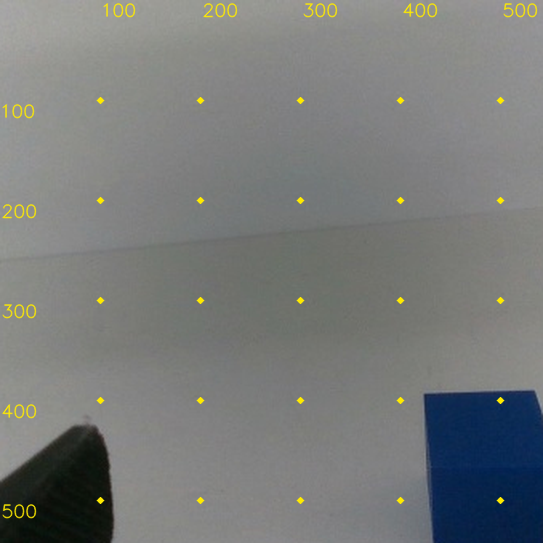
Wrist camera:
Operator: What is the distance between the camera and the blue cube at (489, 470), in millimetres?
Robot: 287 mm
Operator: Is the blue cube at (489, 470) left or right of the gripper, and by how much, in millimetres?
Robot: 71 mm right
